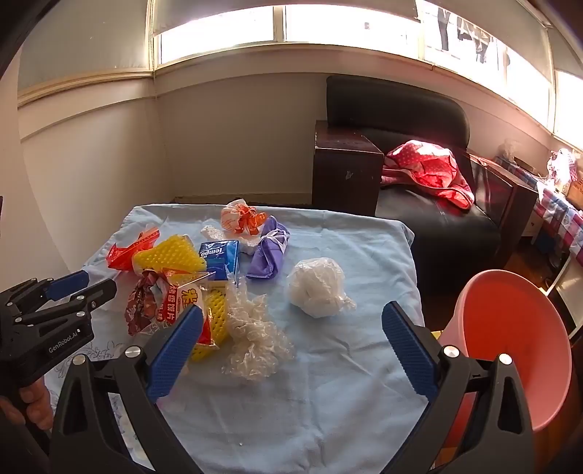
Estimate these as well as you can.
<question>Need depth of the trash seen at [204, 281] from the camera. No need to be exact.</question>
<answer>That's 22 centimetres.</answer>
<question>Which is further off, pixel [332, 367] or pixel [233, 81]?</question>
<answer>That's pixel [233, 81].</answer>
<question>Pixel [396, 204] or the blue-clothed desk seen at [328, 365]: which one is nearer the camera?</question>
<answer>The blue-clothed desk seen at [328, 365].</answer>
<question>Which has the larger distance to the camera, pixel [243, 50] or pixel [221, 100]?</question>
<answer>Farther: pixel [221, 100]</answer>
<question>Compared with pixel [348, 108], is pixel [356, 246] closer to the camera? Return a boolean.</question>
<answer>true</answer>
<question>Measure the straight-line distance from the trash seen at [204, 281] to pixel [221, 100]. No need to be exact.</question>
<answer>approx 116 centimetres</answer>
